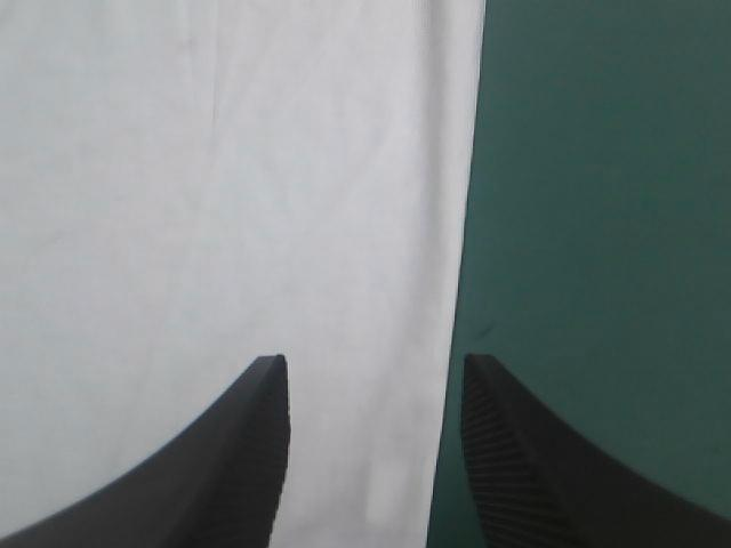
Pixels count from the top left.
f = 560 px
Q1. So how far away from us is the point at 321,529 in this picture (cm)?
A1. Around 21.0 centimeters.

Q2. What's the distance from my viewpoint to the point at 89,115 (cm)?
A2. Around 29.9 centimeters.

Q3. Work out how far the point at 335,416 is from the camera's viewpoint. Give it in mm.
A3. Around 225 millimeters.

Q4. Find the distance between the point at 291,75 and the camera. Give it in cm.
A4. Around 29.1 centimeters.

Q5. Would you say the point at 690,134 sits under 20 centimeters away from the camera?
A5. No.

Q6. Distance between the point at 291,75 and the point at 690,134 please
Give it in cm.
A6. Around 18.8 centimeters.

